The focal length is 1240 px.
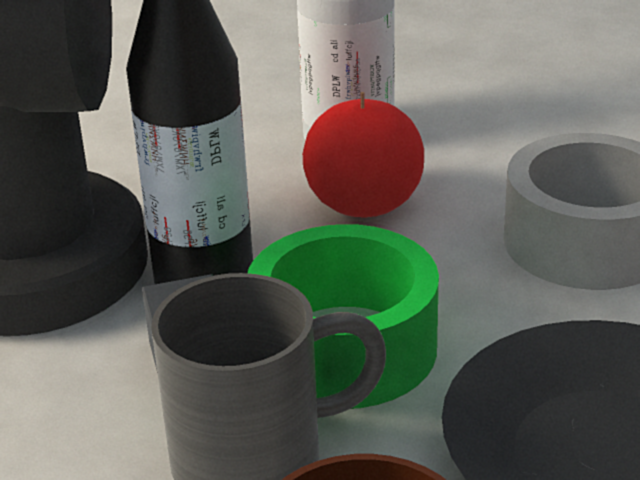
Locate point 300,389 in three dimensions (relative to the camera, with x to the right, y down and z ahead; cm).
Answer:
(-0.9, 6.7, 55.9)

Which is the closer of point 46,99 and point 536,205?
point 46,99

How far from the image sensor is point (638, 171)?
0.754m

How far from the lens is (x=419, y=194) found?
2.659 feet

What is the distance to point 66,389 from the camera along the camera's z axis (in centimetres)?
65.7

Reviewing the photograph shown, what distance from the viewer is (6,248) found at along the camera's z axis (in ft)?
2.278

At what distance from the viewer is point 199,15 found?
638mm

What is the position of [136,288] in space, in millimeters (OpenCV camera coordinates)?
(-108, 29, 732)

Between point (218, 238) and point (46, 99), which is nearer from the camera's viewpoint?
point (46, 99)

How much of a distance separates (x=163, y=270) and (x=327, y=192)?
0.380 feet

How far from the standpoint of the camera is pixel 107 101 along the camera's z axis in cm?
93.9

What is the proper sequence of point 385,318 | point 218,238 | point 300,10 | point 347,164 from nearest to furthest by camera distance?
point 385,318 → point 218,238 → point 347,164 → point 300,10

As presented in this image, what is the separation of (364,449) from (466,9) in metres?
0.552

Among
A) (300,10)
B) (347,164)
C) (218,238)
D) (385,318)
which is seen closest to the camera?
(385,318)

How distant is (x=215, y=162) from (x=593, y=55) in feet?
1.387

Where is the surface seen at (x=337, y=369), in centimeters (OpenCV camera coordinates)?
(0.9, 6.5, 62.2)

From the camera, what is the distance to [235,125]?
672 mm

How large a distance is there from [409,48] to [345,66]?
19.1cm

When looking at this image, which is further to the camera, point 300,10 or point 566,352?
point 300,10

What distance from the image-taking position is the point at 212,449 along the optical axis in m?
0.560

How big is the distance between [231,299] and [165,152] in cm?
10.7

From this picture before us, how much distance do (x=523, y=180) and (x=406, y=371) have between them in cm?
15.6

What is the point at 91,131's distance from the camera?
0.899 meters
